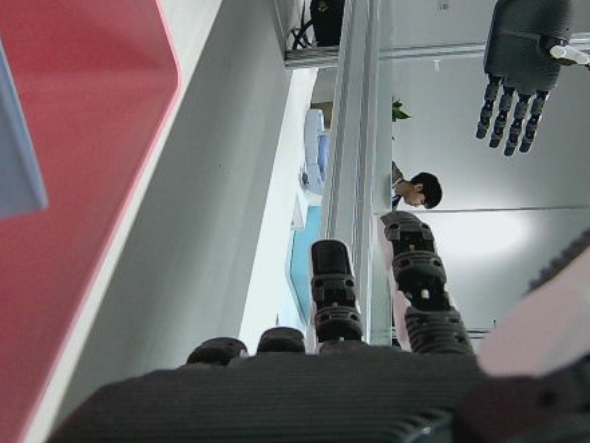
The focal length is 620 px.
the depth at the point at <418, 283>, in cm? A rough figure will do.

About 20 cm.

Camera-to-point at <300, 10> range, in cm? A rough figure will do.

Around 126 cm.

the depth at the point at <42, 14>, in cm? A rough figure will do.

It's about 33 cm away.

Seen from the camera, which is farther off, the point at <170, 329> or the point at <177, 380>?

The point at <170, 329> is the more distant one.

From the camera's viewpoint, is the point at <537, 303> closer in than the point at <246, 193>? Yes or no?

yes

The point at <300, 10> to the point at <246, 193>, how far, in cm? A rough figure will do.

I get 59 cm.

